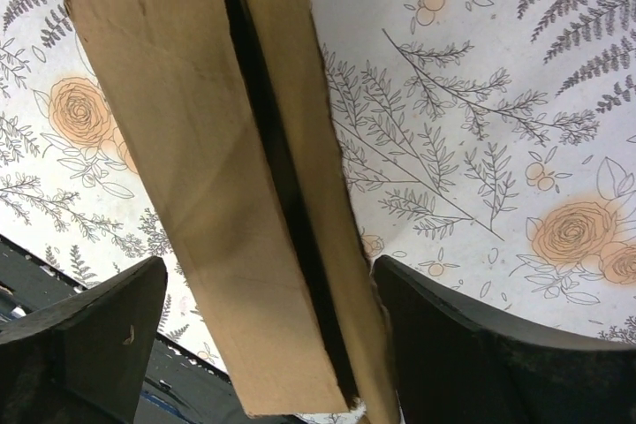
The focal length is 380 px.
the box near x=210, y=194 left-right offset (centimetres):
1.8 to the left
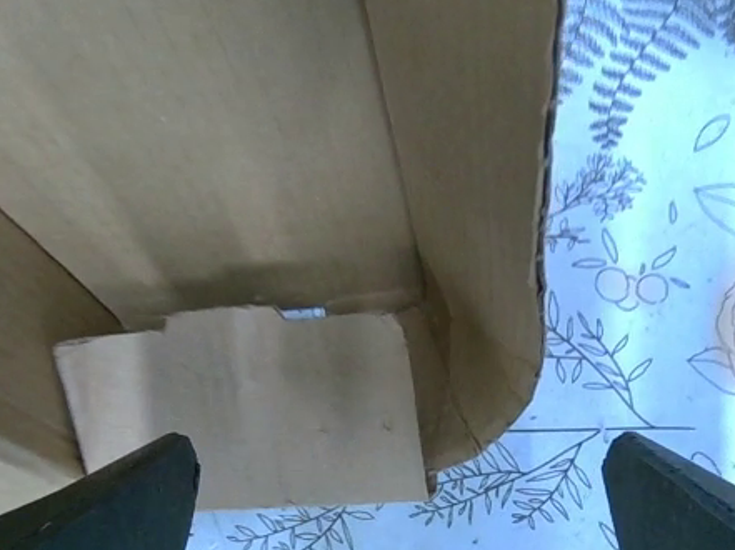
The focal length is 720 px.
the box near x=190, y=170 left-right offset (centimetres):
4.2 to the left
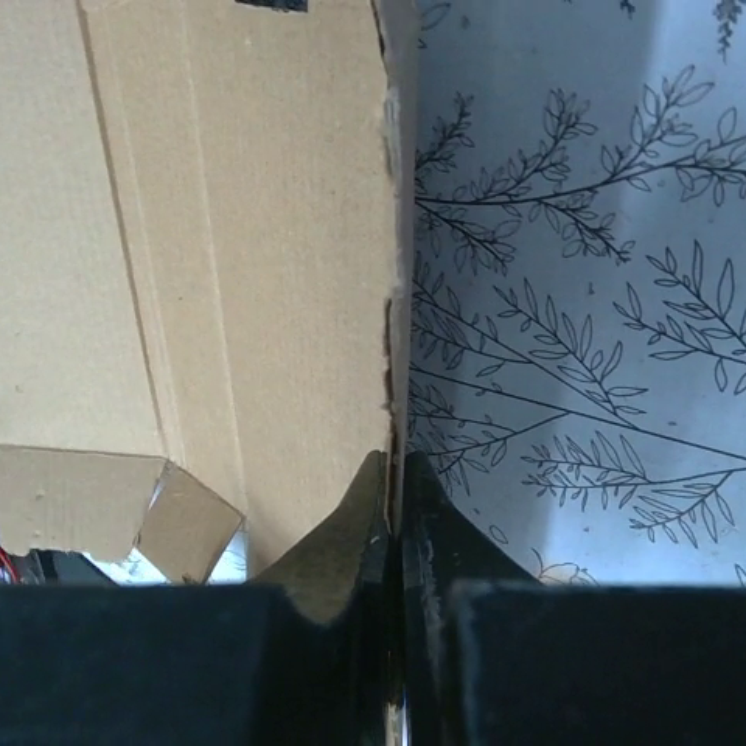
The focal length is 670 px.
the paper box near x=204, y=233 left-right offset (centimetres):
5.0 to the left
